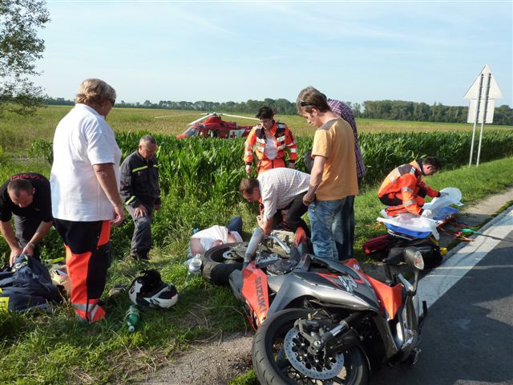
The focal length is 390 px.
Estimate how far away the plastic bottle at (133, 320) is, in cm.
336.5
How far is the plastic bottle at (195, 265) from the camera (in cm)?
428.1
